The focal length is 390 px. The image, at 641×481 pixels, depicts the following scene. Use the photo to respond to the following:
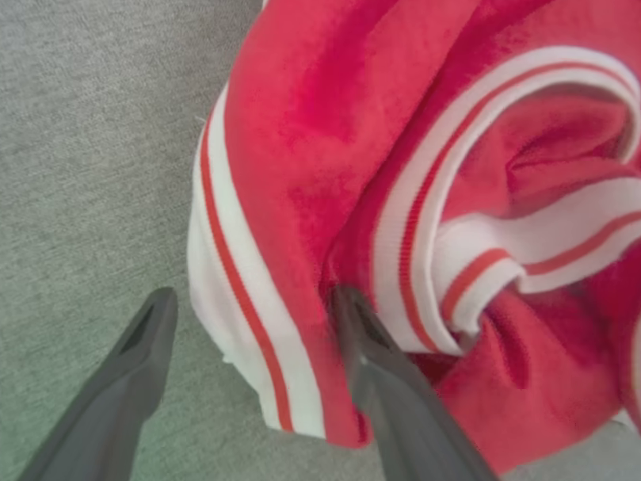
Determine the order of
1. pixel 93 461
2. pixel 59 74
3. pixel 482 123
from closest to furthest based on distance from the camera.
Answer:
pixel 93 461 < pixel 482 123 < pixel 59 74

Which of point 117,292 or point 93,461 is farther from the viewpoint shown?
point 117,292

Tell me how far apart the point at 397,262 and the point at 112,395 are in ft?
0.207

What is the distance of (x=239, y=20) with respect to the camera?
0.435ft

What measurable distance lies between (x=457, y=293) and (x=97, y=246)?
3.79 inches

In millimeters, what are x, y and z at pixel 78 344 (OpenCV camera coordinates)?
(-68, 30, 101)

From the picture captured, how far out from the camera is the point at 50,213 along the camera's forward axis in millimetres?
102

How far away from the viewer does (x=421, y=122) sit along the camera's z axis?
9.0 centimetres

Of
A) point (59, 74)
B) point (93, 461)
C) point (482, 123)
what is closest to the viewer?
point (93, 461)

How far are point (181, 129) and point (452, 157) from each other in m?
0.081

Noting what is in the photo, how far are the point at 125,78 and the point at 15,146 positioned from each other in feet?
0.129

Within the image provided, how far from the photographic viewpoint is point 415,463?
0.064 meters

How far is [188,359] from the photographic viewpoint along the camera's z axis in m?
0.111

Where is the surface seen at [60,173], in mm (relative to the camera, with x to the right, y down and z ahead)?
(-77, -20, 105)

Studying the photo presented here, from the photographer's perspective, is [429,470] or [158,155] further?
[158,155]

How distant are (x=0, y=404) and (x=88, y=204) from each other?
6.0 centimetres

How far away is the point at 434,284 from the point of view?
88 millimetres

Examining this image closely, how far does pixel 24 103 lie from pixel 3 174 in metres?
0.023

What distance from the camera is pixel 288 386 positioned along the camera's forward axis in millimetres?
91

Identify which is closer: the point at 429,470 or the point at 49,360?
the point at 429,470

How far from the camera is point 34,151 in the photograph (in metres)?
0.103

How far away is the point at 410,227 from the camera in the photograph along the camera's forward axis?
0.283ft

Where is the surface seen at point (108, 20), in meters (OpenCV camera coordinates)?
(-0.070, -0.073, 0.117)
